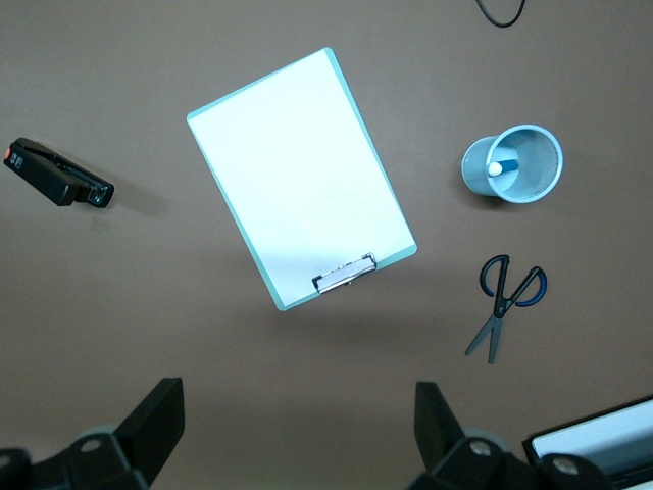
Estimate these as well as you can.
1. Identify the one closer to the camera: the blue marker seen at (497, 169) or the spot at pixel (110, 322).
The blue marker seen at (497, 169)
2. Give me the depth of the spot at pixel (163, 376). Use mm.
602 mm
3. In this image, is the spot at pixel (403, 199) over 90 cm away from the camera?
No
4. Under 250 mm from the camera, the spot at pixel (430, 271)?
No
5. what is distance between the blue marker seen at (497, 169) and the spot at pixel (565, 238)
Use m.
0.207 m
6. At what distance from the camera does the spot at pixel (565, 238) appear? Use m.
0.560 m
